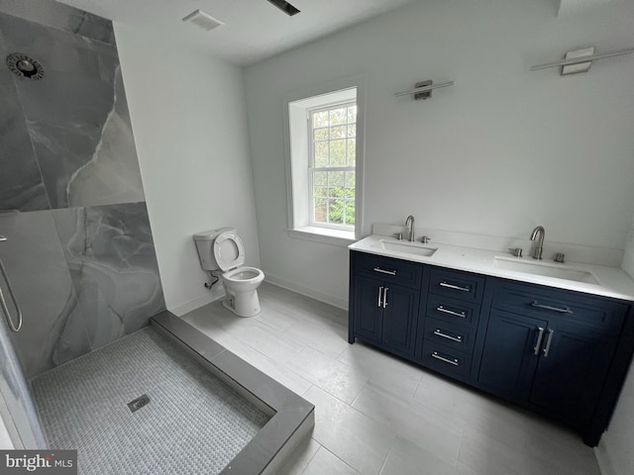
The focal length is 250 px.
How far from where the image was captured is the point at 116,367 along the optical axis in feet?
6.53

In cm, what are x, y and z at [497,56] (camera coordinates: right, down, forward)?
(117, -117, 165)

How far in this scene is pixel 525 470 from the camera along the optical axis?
49.9 inches

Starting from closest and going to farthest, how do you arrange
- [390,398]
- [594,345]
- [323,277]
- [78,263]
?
[594,345] → [390,398] → [78,263] → [323,277]

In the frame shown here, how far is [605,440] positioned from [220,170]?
11.5ft

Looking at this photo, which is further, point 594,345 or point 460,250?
point 460,250

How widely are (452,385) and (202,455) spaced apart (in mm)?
1620

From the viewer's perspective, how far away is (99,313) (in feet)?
7.04

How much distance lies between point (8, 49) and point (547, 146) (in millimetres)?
3449

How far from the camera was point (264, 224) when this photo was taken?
3.29 meters

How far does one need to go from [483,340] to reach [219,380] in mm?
1834

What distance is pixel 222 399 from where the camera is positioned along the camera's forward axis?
172 centimetres

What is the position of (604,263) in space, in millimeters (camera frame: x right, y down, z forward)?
(1765, 161, 1558)

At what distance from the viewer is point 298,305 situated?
112 inches

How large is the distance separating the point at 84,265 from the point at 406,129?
9.19 feet

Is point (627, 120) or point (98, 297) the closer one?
point (627, 120)

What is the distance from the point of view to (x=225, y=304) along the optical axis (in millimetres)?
2854

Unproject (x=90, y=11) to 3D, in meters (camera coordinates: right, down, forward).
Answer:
(-1.62, -1.62, 1.82)

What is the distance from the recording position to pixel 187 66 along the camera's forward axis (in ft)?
7.99

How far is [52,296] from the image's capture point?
1.89m

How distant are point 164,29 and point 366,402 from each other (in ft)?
10.6

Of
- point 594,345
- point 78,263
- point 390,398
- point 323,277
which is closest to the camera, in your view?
point 594,345

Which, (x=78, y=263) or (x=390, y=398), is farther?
(x=78, y=263)
